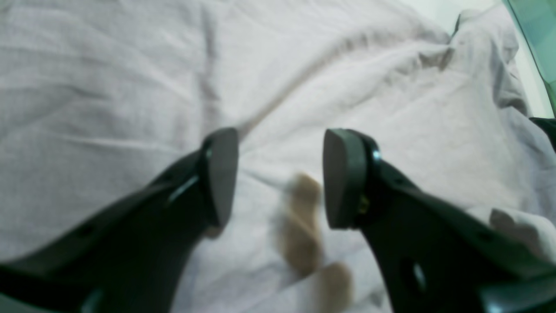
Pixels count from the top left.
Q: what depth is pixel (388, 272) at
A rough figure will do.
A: 8 centimetres
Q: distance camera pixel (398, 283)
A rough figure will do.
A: 8 centimetres
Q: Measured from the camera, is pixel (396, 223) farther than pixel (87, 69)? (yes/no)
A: no
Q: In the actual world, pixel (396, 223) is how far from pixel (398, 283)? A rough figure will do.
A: 2 centimetres
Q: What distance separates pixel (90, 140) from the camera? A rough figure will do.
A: 10 centimetres
